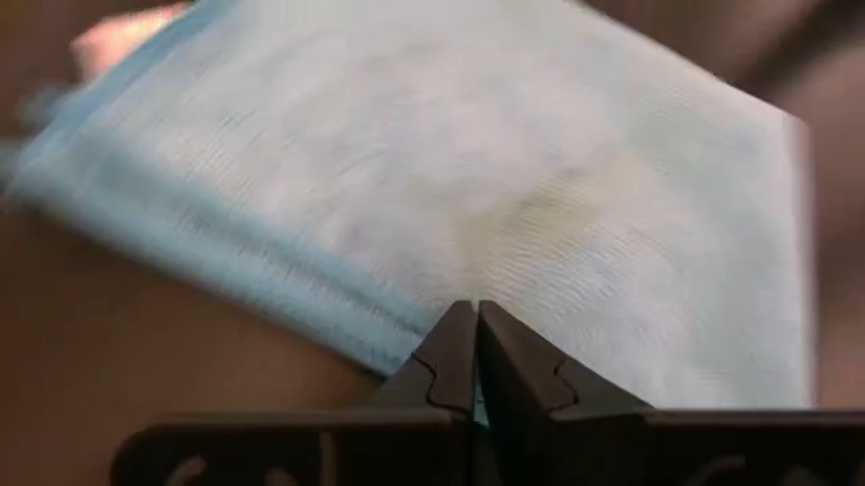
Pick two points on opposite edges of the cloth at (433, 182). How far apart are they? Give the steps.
True size ≈ 23.9 cm
Edges: (39, 135), (802, 226)
Apparent size = √((802 - 39)² + (226 - 135)²) = 768 px
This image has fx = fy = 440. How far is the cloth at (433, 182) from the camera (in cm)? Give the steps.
Depth = focal length · true size / apparent size = 440 · 23.9 / 768 = 13.7 cm
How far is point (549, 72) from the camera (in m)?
0.152
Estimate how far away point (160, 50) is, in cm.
12.2
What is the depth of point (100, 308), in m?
0.102
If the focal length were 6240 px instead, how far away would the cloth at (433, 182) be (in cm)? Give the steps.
Depth = focal length · true size / apparent size = 6240 · 23.9 / 768 = 194.2 cm
